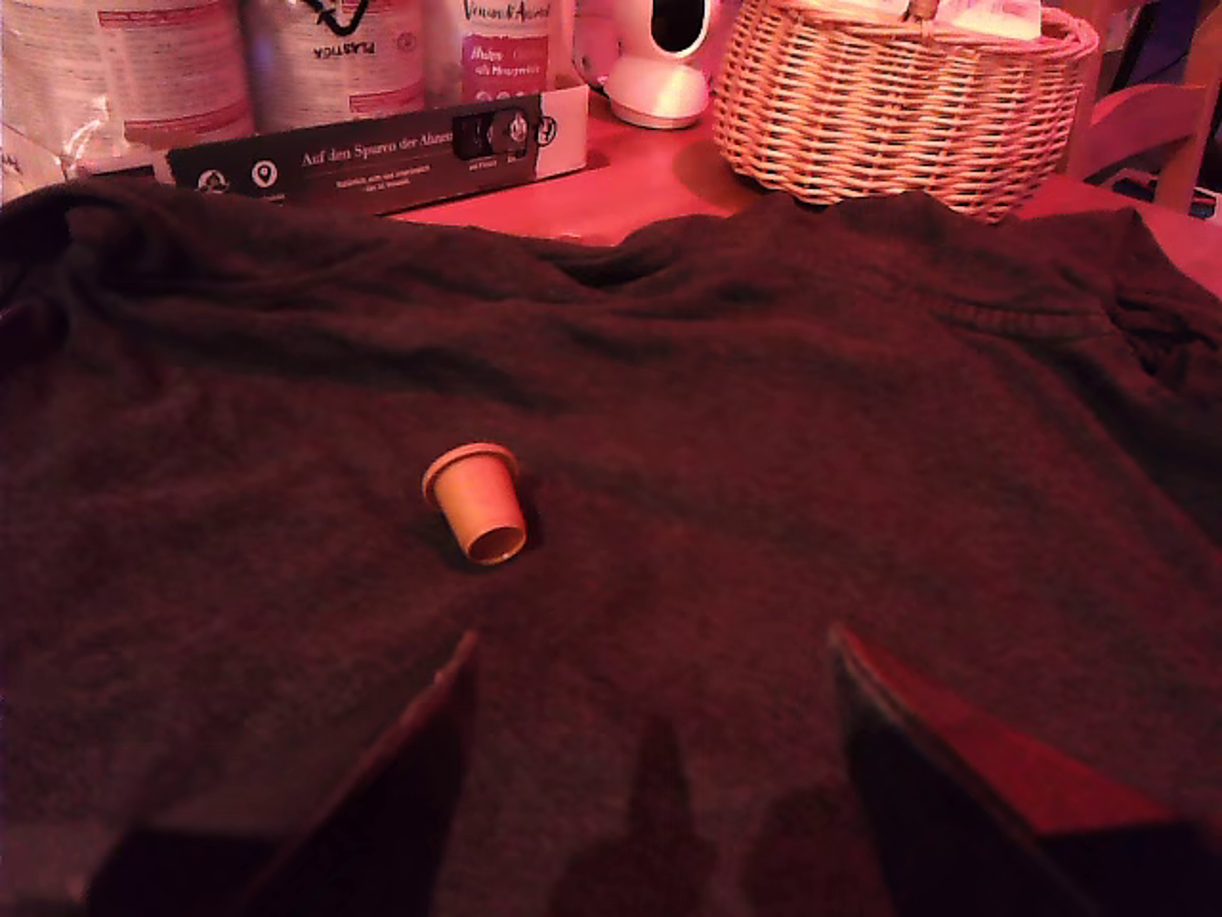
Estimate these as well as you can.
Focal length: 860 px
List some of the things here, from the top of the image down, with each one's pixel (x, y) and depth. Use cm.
1. white camera: [652, 85]; 65.3 cm
2. wicker basket: [823, 106]; 50.2 cm
3. wooden chair: [1137, 119]; 78.5 cm
4. black cardboard box: [398, 163]; 47.2 cm
5. dark shirt: [262, 467]; 29.0 cm
6. small orange cup: [472, 484]; 26.5 cm

